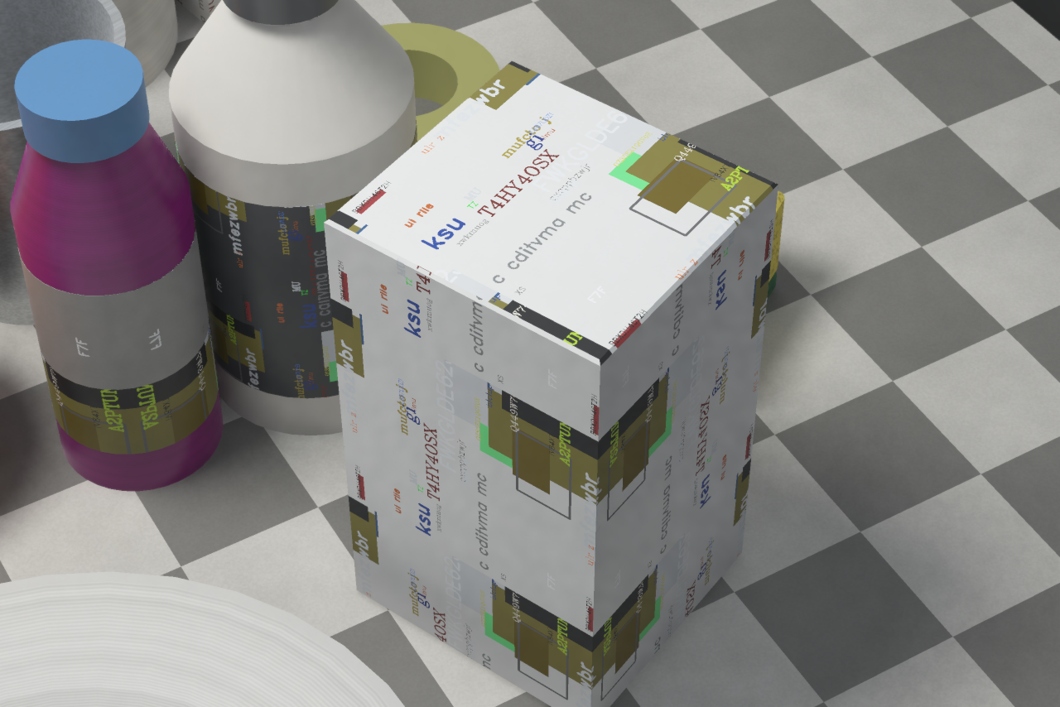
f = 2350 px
Ranking the bottle at (x=113, y=271) and the box at (x=549, y=382) by depth, the farther comes out as the bottle.
The spot at pixel (x=202, y=16) appears at a camera distance of 76.2 cm.
In this image, the depth of the spot at pixel (x=141, y=134) is roughly 55.7 cm.
The spot at pixel (x=165, y=135) has a depth from the camera of 72.6 cm.
The spot at pixel (x=137, y=290) lies at roughly 57.5 cm from the camera.
